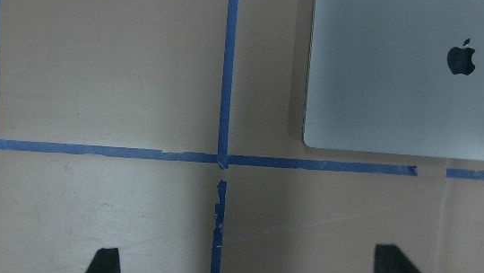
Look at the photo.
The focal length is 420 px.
the notebook sideways distance from gripper: 7.1 inches to the right.
fingertip approach offset of the notebook: 10.9 inches.
